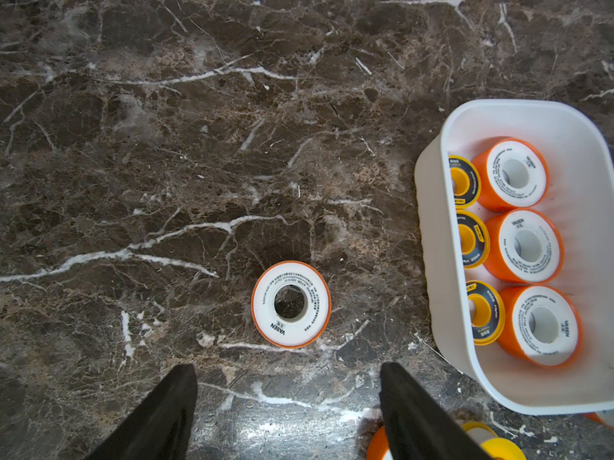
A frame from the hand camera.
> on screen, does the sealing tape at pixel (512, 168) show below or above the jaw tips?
Above
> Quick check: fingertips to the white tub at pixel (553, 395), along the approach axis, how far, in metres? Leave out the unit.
0.066
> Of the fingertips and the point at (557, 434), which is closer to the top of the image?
The fingertips
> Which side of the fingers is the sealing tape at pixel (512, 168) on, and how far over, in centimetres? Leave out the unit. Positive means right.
23.9
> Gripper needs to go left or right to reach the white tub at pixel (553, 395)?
right
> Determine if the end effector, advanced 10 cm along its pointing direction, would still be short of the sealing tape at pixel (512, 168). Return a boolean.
True
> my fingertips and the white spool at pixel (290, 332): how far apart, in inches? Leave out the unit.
5.4
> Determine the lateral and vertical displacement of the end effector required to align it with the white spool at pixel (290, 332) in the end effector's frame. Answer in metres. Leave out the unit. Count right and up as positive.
[0.004, -0.091]
